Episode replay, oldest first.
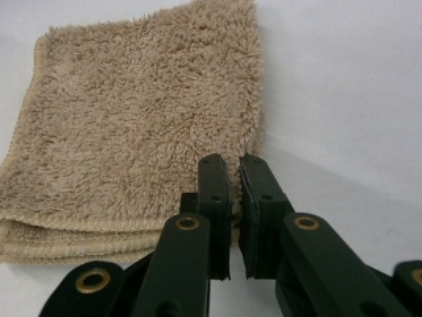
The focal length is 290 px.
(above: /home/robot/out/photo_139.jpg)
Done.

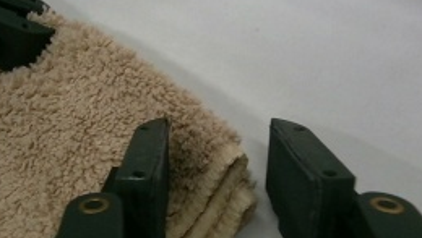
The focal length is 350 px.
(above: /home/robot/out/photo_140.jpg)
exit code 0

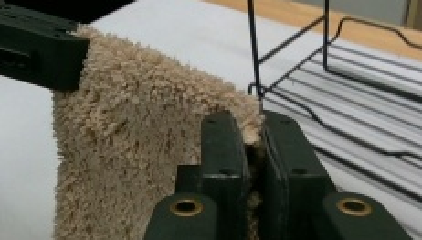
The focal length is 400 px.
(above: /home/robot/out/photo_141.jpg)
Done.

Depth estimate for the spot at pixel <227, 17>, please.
54.9 cm
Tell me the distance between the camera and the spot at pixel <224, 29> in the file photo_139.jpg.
13.0 cm
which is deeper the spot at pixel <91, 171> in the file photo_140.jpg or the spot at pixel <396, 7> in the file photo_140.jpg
the spot at pixel <396, 7> in the file photo_140.jpg
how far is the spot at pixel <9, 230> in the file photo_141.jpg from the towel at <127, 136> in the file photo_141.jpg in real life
21.5 cm
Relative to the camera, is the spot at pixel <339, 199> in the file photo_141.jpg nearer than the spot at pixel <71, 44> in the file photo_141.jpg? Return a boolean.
true
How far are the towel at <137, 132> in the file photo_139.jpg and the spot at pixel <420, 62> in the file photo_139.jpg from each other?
12.5 cm
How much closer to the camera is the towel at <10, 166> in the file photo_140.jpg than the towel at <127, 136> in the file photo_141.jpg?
5.3 cm
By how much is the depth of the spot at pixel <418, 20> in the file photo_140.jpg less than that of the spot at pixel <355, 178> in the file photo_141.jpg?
17.0 cm
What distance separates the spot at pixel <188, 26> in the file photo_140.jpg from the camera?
15.1 cm
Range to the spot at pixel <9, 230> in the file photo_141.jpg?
31.3 cm
